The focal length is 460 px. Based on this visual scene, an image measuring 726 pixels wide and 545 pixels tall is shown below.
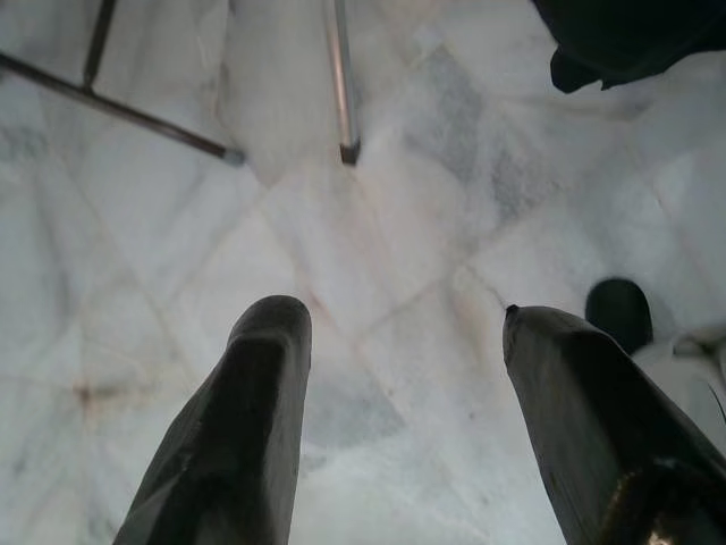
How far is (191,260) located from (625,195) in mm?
664

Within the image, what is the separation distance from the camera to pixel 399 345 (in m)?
0.657

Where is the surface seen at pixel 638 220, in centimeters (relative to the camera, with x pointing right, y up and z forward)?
(33.8, 6.8, 57.0)

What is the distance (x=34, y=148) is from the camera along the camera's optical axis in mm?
909

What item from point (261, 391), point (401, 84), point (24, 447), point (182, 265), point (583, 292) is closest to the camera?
point (261, 391)

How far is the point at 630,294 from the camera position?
0.554 meters

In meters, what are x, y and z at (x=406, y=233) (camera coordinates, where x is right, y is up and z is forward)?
(0.056, 0.060, 0.658)

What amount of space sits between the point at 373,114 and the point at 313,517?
60.9 cm

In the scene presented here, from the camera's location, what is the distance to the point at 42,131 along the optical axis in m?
0.903

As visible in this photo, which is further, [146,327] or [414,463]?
[146,327]

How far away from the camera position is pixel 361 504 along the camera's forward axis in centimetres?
66.7

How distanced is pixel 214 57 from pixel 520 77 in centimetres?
50.9

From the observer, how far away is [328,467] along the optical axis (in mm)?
685

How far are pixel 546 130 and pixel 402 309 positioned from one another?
31.0 centimetres

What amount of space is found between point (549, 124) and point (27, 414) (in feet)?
3.493

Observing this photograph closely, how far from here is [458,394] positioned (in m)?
0.629

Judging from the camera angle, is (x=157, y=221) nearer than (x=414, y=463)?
No

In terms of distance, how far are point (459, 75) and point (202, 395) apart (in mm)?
665

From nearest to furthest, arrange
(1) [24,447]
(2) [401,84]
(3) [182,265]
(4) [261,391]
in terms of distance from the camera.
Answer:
(4) [261,391]
(2) [401,84]
(3) [182,265]
(1) [24,447]

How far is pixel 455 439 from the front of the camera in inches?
24.74

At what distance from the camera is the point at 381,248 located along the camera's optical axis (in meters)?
0.670

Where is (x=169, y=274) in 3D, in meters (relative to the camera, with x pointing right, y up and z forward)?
(-0.345, 0.002, 0.798)

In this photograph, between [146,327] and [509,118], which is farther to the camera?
[146,327]
